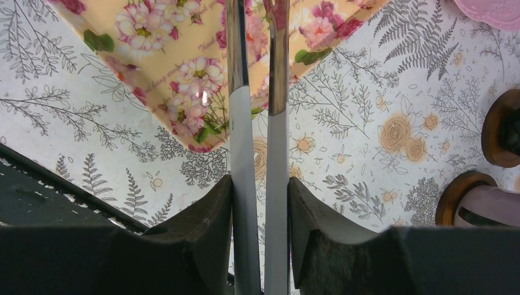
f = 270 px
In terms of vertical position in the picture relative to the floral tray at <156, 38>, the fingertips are further down.
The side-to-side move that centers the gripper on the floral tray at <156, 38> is 0.08 m left.
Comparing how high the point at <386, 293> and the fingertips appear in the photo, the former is lower.
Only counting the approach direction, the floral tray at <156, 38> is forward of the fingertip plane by 0.12 m.
